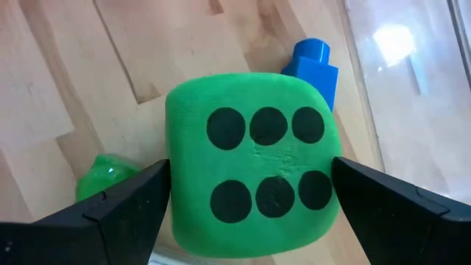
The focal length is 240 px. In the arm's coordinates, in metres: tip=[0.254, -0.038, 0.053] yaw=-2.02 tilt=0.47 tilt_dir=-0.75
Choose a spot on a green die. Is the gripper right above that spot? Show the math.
Green die: pixel (253, 183)
Spot straight below the gripper: (258, 172)
Offset right in the picture: about -0.005 m
Offset up in the picture: about -0.004 m
Picture right, in the arm's axes = (cos(yaw), sin(yaw)) = (cos(-2.02), sin(-2.02)) = (-0.434, -0.901)
Picture up, in the arm's axes = (-sin(yaw), cos(yaw)) = (0.901, -0.434)
Move = offset right * picture right + offset up * picture up = -0.005 * (-0.434, -0.901) + (-0.004) * (0.901, -0.434) = (-0.001, 0.006) m
Target = tip + move = (0.254, -0.038) + (-0.001, 0.006) = (0.253, -0.032) m
Length of the move = sqrt((-0.001)^2 + 0.006^2) = 0.006 m
Lined up (within 0.02 m)? 0.006 < 0.02, so yes
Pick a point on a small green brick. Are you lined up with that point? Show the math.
Small green brick: pixel (103, 177)
Spot straight below the gripper: (258, 172)
Offset right in the picture: about -0.082 m
Offset up in the picture: about -0.005 m
Picture right, in the arm's axes = (cos(yaw), sin(yaw)) = (cos(-2.02), sin(-2.02)) = (-0.434, -0.901)
Picture up, in the arm's axes = (-sin(yaw), cos(yaw)) = (0.901, -0.434)
Move = offset right * picture right + offset up * picture up = -0.082 * (-0.434, -0.901) + (-0.005) * (0.901, -0.434) = (0.031, 0.076) m
Target = tip + move = (0.254, -0.038) + (0.031, 0.076) = (0.285, 0.038) m
Length of the move = sqrt(0.031^2 + 0.076^2) = 0.082 m
Lined up (within 0.02 m)? 0.082 >= 0.02, so no
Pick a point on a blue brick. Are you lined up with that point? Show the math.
Blue brick: pixel (313, 62)
Spot straight below the gripper: (258, 172)
Offset right in the picture: about 0.048 m
Offset up in the picture: about 0.070 m
Picture right, in the arm's axes = (cos(yaw), sin(yaw)) = (cos(-2.02), sin(-2.02)) = (-0.434, -0.901)
Picture up, in the arm's axes = (-sin(yaw), cos(yaw)) = (0.901, -0.434)
Move = offset right * picture right + offset up * picture up = 0.048 * (-0.434, -0.901) + 0.070 * (0.901, -0.434) = (0.042, -0.074) m
Target = tip + move = (0.254, -0.038) + (0.042, -0.074) = (0.296, -0.112) m
Length of the move = sqrt(0.042^2 + (-0.074)^2) = 0.085 m
Lined up (within 0.02 m)? 0.085 >= 0.02, so no
